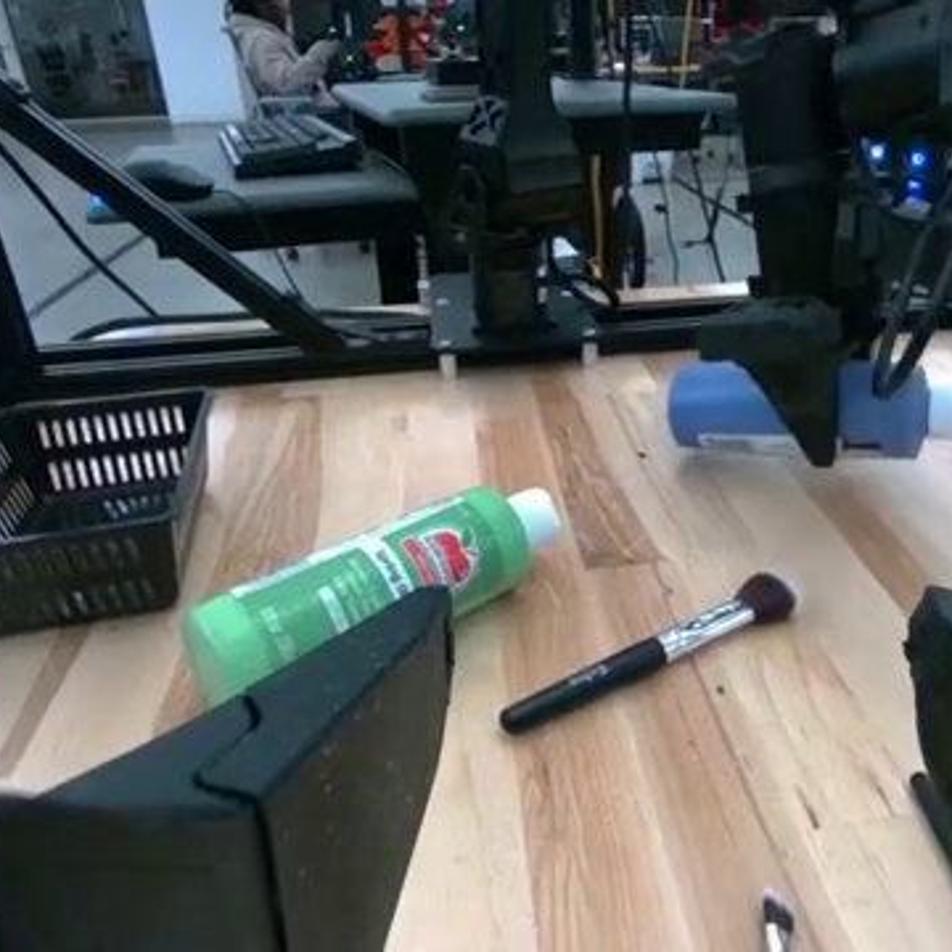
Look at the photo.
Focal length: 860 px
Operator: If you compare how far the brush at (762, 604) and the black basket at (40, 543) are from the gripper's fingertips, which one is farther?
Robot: The black basket.
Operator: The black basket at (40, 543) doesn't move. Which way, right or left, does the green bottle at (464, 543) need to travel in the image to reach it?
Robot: Left.
